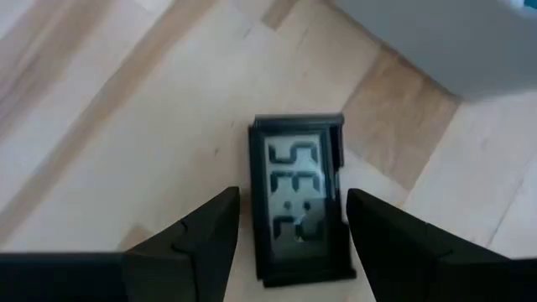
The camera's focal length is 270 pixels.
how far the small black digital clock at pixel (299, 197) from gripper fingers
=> 6 mm
